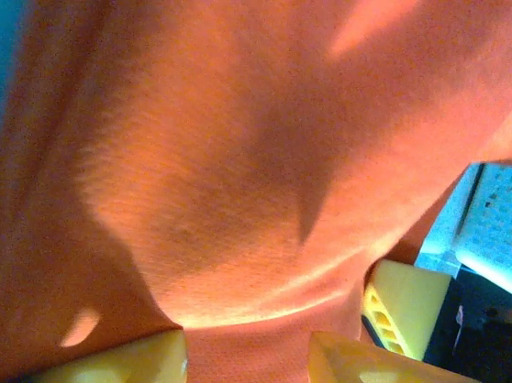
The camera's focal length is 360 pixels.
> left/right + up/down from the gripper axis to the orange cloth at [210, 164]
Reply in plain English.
Go 0.8 centimetres to the left and 4.9 centimetres up.
